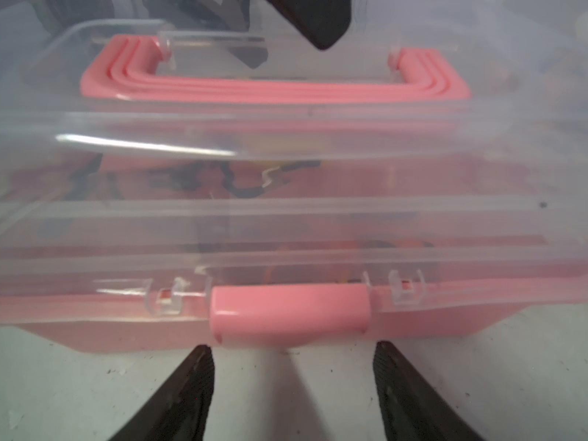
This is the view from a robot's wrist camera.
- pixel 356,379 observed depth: 13.7 cm
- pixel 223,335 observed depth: 8.4 cm
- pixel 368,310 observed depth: 8.6 cm
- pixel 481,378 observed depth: 14.0 cm
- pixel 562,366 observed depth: 14.7 cm
